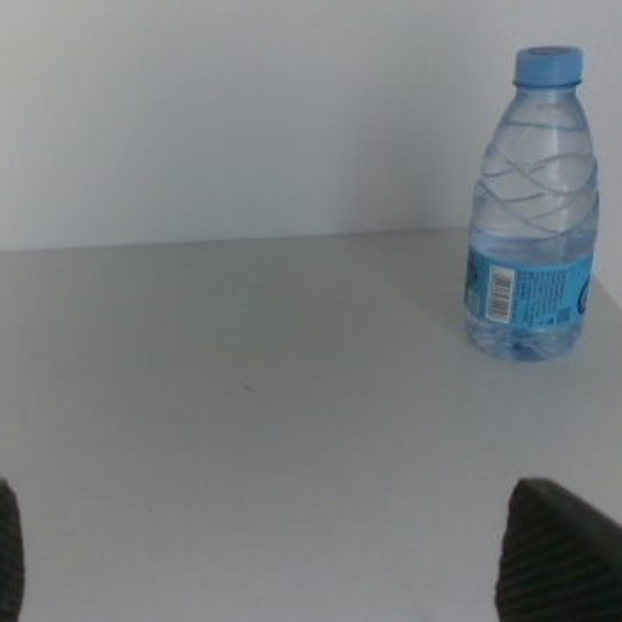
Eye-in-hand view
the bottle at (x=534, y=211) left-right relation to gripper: right
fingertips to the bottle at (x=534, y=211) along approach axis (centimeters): 30
